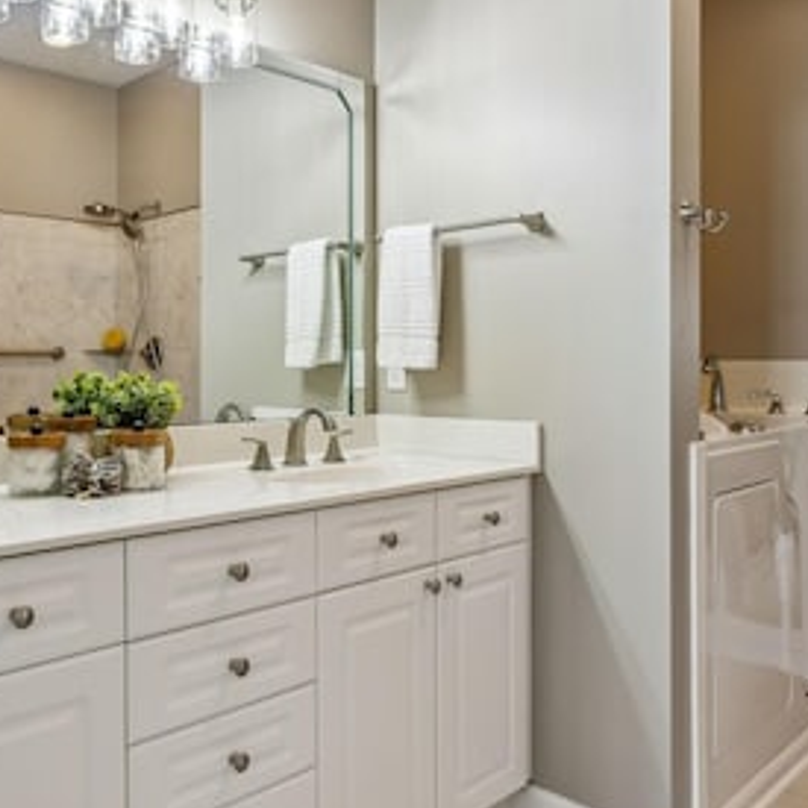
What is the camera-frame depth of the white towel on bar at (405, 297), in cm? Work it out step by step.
Opposite edges: (410, 225), (407, 371)
Actual size across the line of sight ~ 38.7 cm
Size in pixels = sqrt((410 - 407)**2 + (371 - 225)**2) = 146 px
Focal length ~ 870 px
Distance = focal length * actual size / size in pixels = 870 * 38.7 / 146 = 230.6 cm
